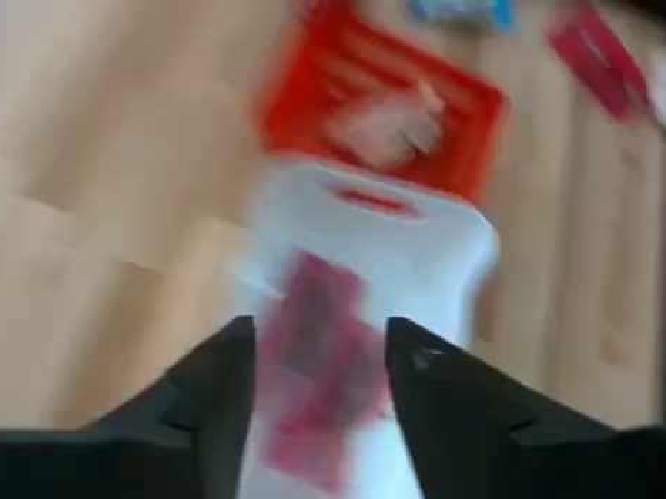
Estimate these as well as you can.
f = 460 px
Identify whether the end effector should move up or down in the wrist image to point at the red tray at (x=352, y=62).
Up
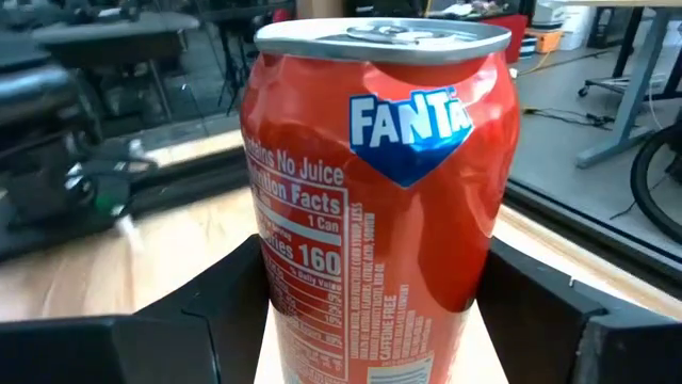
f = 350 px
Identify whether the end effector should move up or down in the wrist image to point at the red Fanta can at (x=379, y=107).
Up
